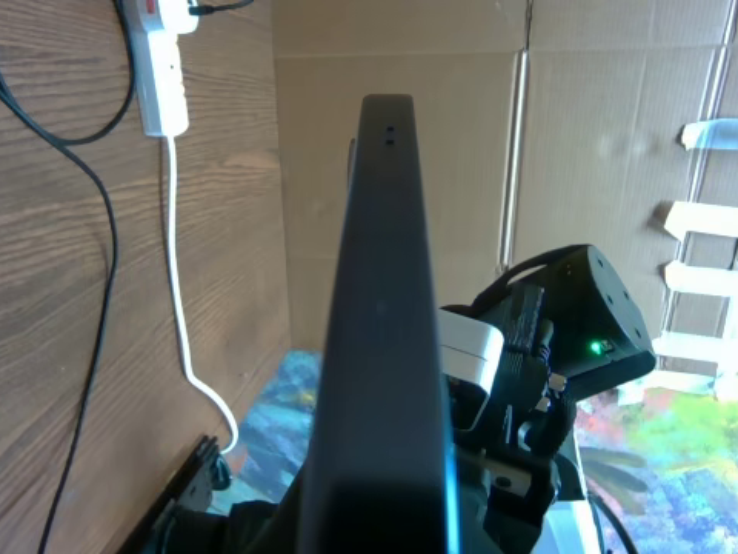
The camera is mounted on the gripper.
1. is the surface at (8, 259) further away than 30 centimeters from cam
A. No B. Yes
B.
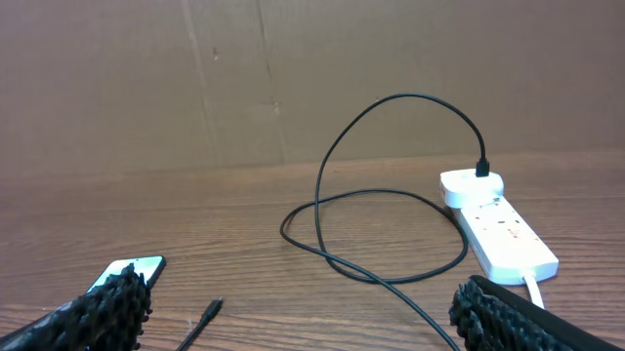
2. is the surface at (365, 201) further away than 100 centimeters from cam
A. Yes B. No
B.
